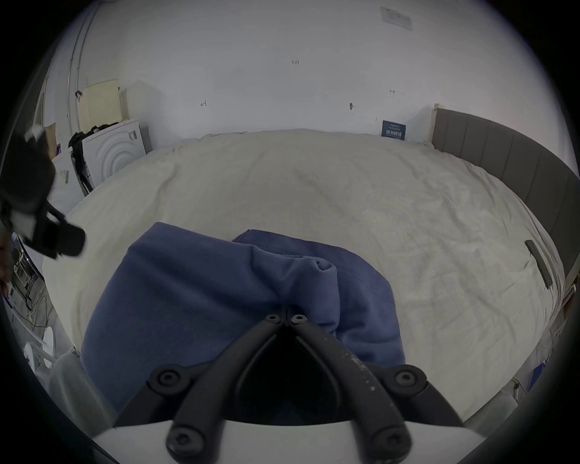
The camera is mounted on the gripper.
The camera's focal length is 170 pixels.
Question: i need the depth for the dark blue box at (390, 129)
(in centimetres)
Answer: 86.6 centimetres.

